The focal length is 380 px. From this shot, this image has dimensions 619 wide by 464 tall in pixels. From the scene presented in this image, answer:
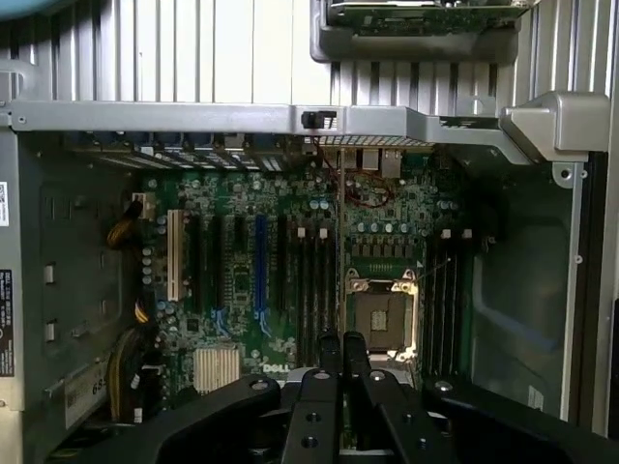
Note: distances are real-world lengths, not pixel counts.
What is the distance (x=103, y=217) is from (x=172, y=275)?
8.1 cm

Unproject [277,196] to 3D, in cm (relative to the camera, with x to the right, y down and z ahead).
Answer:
(-3.1, -3.8, 36.8)

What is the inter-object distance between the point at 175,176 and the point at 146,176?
2.8 cm

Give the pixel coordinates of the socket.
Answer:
(379,313)

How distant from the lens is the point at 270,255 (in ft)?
1.212

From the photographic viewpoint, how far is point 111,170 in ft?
1.058

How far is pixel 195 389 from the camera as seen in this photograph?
369 mm

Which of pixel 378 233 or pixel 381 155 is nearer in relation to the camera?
pixel 381 155

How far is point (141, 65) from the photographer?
0.374 meters

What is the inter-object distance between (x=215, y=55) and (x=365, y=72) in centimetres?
15.0

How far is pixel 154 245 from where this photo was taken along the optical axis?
0.366 m

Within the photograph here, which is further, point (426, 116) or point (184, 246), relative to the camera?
point (184, 246)

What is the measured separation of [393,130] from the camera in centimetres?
21.7

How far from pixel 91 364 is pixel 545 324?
33.9 cm

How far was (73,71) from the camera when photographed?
37.3 cm

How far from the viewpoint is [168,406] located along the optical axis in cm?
37.5

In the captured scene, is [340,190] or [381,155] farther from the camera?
[340,190]

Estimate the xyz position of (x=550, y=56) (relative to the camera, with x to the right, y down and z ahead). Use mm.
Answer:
(245, -182, 381)
